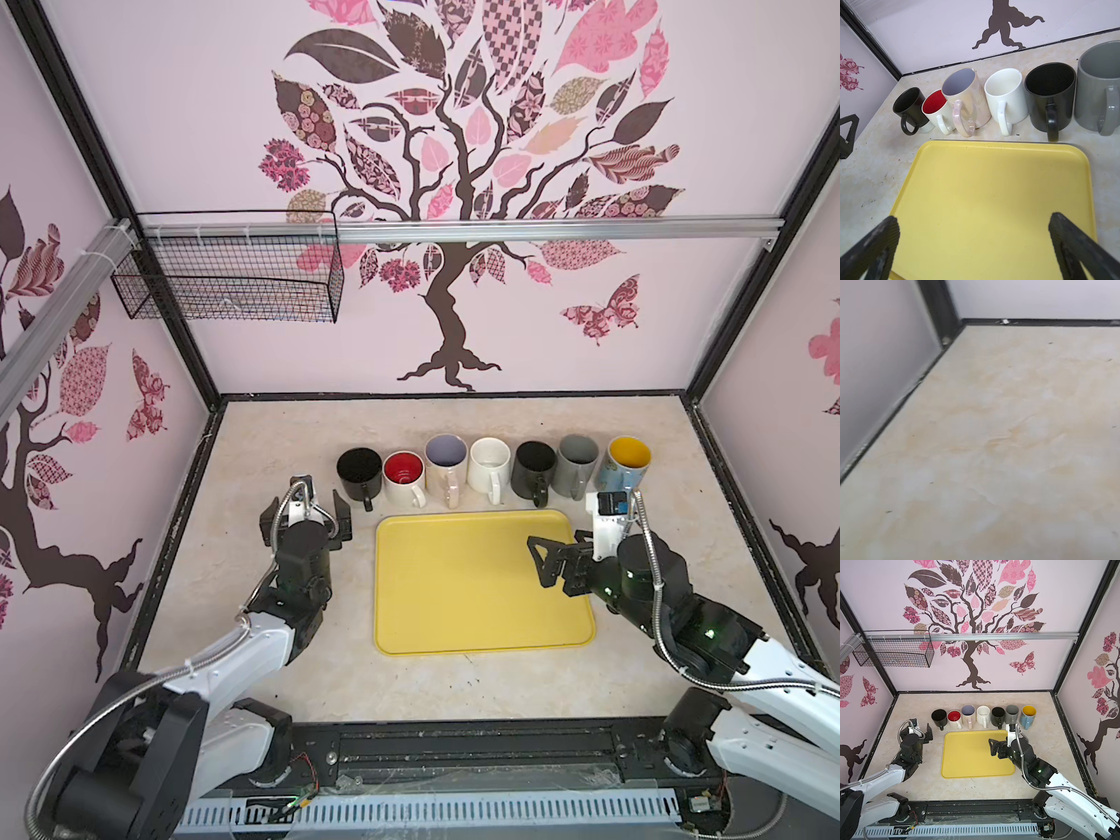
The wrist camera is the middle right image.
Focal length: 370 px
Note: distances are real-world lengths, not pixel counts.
est. distance the point at (1091, 359) to the point at (882, 291): 10.9 in
farther one between the point at (1091, 359) and the point at (1116, 443): the point at (1091, 359)
the point at (882, 291) range from camera: 20.2 in
the point at (1116, 443) to the point at (927, 519) straight line: 6.9 in
the point at (1049, 336) observed depth: 19.5 in
the point at (960, 480) camera range: 14.3 in
point-to-point distance the point at (1049, 336)–the point at (960, 480): 9.1 in
